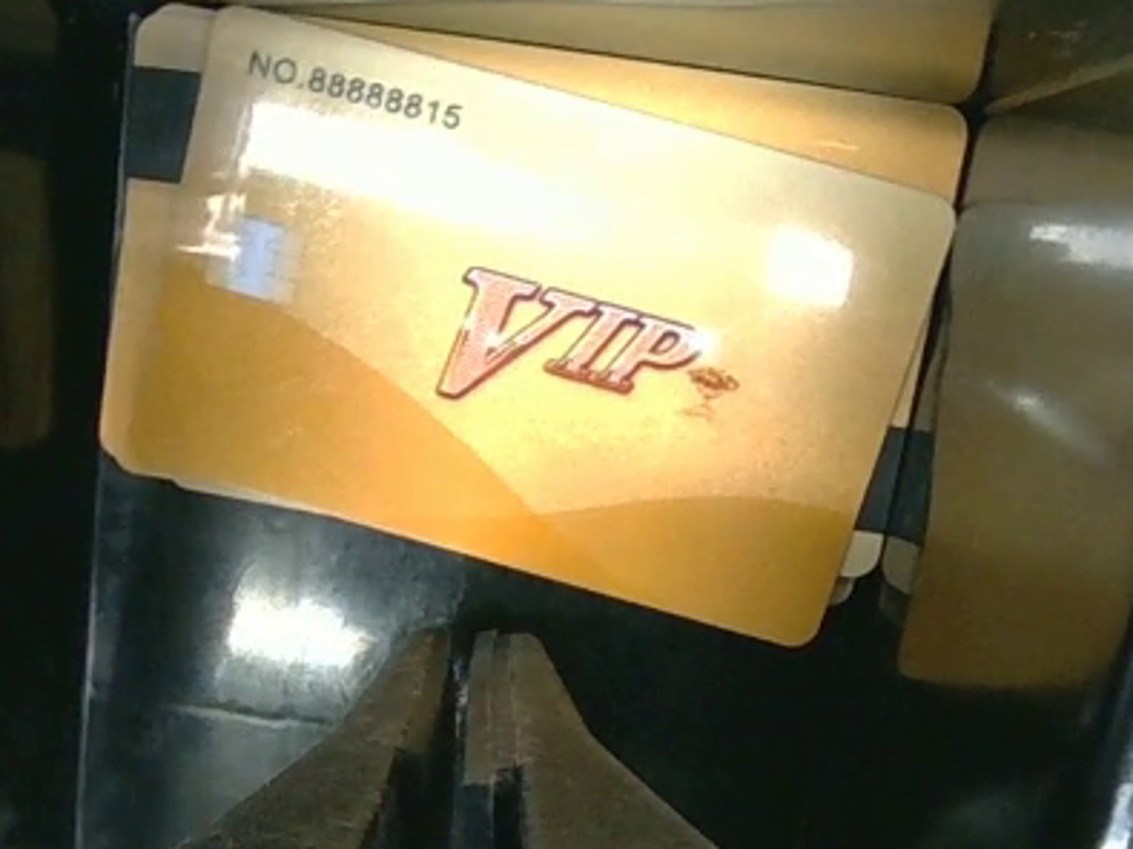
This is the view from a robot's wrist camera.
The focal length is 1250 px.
Prompt: How wide is the gold credit card near (520,328), for grasping purposes? Use a full sentence.
Response: The true width of the gold credit card near (520,328) is 52 mm.

Prompt: The gold credit card near (520,328), length end to end? Use a full sentence.
Response: Based on the photo, the length of the gold credit card near (520,328) is estimated at 87 mm.

Prompt: Please compute the straight-line distance between the gold credit card near (520,328) and the tan credit card near (884,136). Use a full sentence.
Response: The distance separating the gold credit card near (520,328) and the tan credit card near (884,136) is roughly 44 mm.

